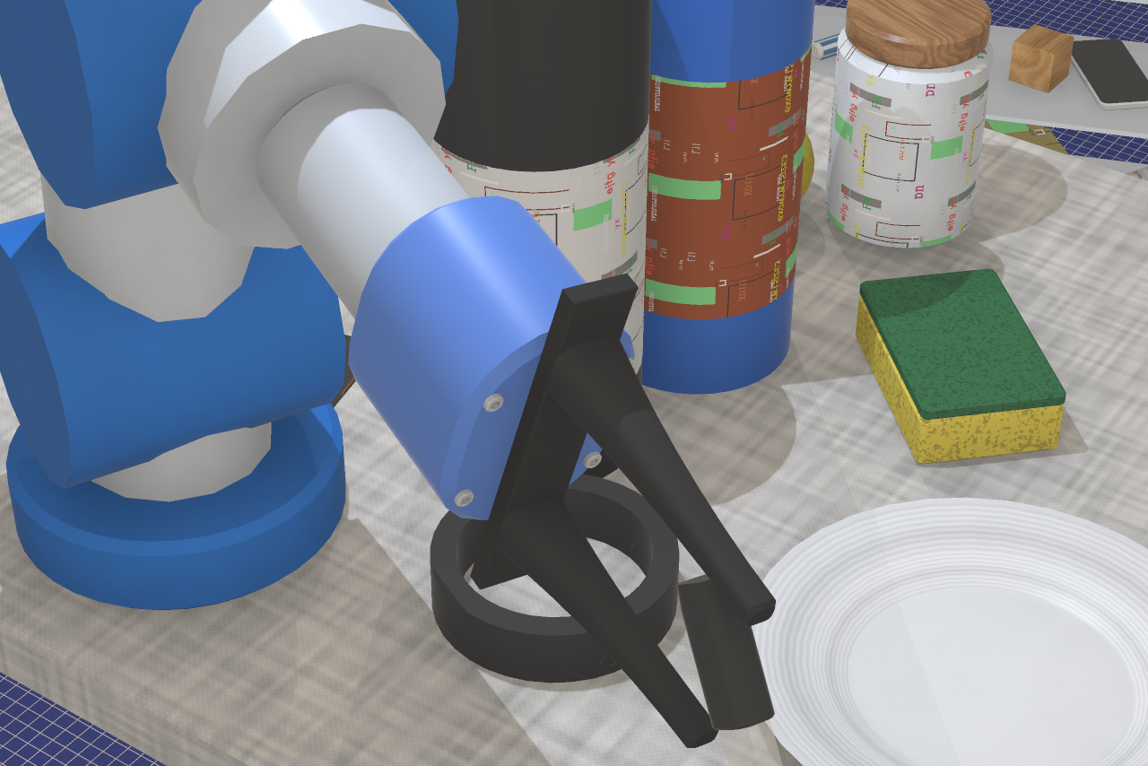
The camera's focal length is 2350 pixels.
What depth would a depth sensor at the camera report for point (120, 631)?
Close to 36 inches.
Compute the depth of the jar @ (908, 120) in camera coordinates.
Maybe 42 inches.
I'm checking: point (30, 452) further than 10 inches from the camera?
yes
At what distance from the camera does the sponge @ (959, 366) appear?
Maybe 39 inches.
